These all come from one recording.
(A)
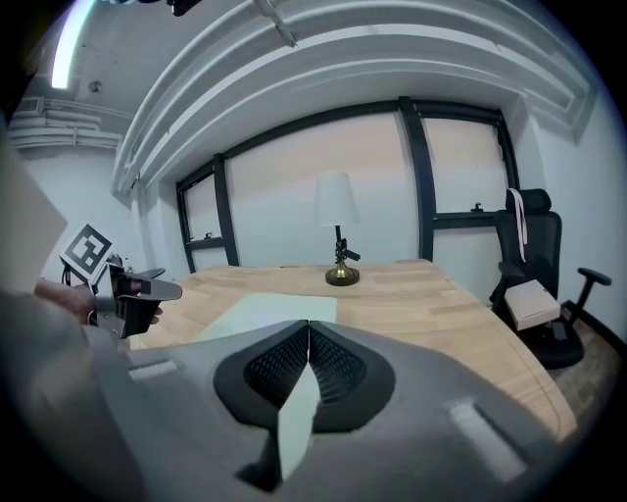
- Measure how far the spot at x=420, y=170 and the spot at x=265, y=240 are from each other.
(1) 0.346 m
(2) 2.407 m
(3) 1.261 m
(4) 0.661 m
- (3) 1.261 m
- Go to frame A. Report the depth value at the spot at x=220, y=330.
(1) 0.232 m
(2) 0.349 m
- (1) 0.232 m
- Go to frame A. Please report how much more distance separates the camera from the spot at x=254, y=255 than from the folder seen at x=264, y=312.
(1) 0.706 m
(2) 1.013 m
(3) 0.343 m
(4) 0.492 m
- (2) 1.013 m
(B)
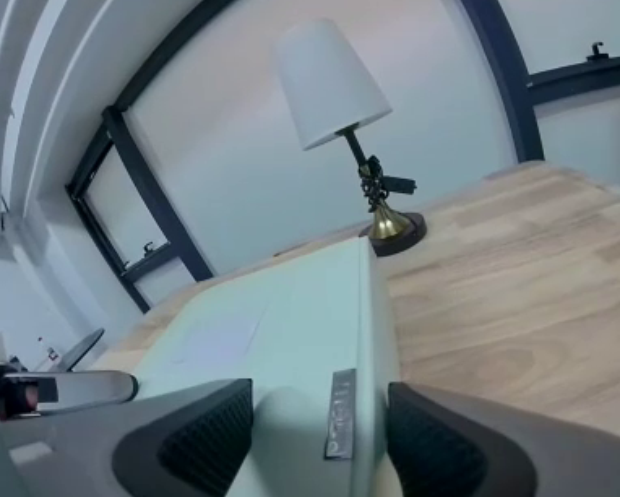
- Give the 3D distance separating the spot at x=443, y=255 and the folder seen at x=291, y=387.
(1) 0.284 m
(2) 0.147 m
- (1) 0.284 m
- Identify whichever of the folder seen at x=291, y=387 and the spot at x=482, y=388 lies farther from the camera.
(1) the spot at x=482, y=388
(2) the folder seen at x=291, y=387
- (1) the spot at x=482, y=388
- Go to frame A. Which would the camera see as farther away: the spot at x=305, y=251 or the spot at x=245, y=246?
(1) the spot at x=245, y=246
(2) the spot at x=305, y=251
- (1) the spot at x=245, y=246
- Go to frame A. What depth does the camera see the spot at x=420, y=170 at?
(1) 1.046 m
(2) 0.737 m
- (2) 0.737 m
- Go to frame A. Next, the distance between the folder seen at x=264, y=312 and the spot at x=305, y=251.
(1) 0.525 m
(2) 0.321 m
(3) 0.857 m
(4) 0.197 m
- (3) 0.857 m
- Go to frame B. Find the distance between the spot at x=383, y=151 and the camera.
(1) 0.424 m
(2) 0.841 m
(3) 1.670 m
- (2) 0.841 m
